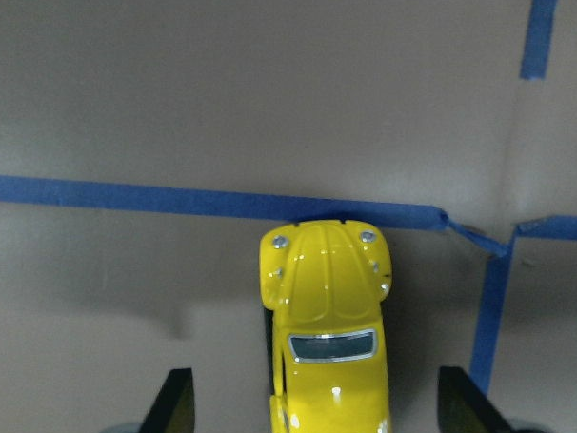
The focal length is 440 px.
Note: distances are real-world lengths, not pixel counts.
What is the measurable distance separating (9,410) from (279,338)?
4.94 inches

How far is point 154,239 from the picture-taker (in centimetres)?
17.5

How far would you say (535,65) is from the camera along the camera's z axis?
170mm

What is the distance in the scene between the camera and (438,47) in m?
0.167

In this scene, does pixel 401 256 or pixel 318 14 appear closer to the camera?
pixel 318 14

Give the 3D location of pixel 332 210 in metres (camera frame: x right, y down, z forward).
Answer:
(0.018, -0.002, 0.177)

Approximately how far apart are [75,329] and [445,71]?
180 millimetres

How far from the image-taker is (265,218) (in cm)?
17.6

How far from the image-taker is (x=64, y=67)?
16.1 cm

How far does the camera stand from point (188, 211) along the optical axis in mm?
174

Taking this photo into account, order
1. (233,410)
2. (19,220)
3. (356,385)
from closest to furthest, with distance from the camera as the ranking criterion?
(356,385) < (19,220) < (233,410)

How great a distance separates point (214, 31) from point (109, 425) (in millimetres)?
169

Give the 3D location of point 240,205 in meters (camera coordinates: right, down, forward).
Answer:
(-0.019, -0.005, 0.175)

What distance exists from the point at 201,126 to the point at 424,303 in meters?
0.117

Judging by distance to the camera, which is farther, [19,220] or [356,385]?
[19,220]

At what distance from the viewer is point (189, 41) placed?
16.2 cm

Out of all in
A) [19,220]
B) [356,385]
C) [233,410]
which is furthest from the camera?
[233,410]

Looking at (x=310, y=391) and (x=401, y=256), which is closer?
(x=310, y=391)

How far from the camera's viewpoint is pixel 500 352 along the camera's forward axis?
19.3cm

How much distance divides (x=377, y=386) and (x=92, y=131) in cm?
13.9

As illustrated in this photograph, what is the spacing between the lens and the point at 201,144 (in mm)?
169

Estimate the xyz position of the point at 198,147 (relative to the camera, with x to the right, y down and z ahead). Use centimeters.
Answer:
(-3.5, -2.6, 16.9)
